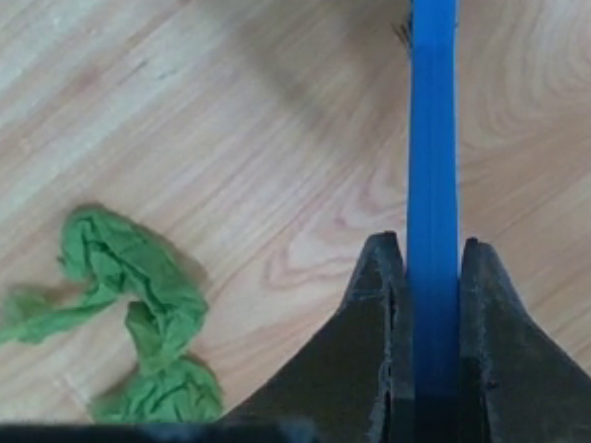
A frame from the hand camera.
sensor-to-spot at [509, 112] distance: 10 inches.
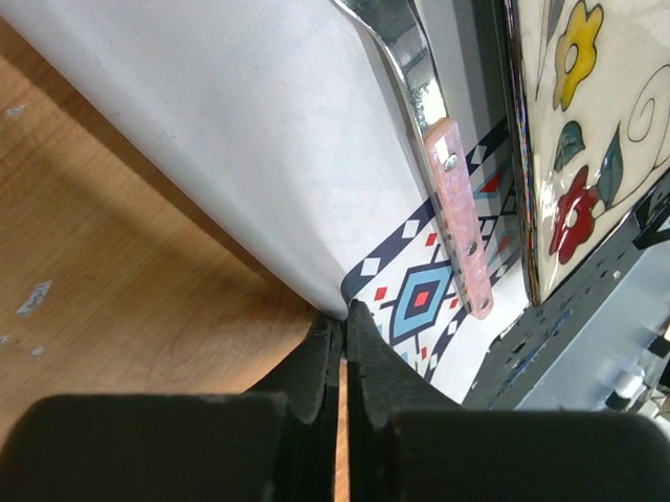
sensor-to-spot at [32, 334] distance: 4 inches.
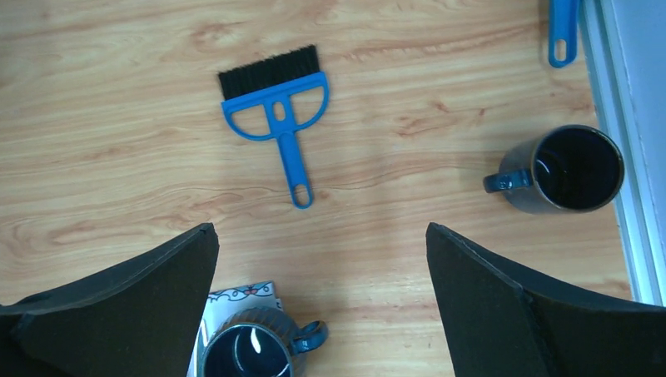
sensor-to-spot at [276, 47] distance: 14 inches.
